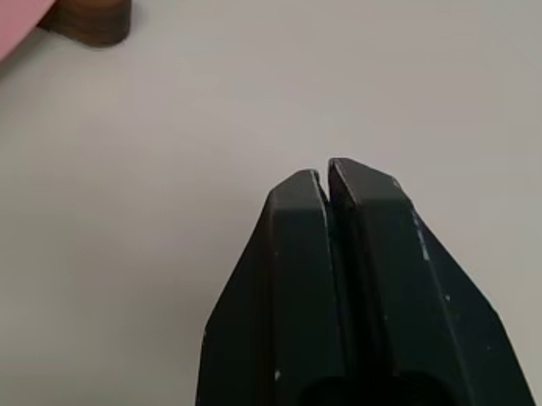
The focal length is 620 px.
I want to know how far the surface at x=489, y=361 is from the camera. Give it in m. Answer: Roughly 0.062 m.
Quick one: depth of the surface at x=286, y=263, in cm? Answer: Roughly 6.8 cm from the viewpoint.
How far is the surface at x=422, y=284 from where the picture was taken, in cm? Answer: I'd estimate 6.6 cm.
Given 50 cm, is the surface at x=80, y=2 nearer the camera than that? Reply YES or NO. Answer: YES
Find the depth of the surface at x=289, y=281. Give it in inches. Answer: The surface at x=289, y=281 sits about 2.6 in away.
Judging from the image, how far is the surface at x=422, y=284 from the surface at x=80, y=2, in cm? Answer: I'd say 17.3 cm.
